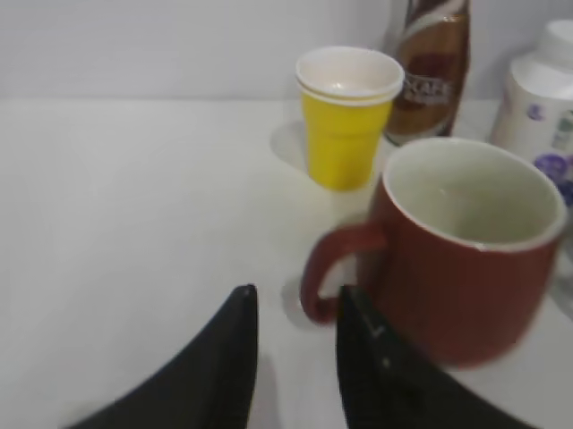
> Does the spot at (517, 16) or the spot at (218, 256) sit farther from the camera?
the spot at (517, 16)
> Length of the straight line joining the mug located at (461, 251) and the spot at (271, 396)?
0.111 m
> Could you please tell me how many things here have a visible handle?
Just one
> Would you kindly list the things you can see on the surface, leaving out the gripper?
There is a dark red mug, a yellow cup with a white rim, a brown bottle and a white container.
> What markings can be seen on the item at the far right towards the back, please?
Purple roundish markings
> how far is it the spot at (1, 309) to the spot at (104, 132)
0.185 m
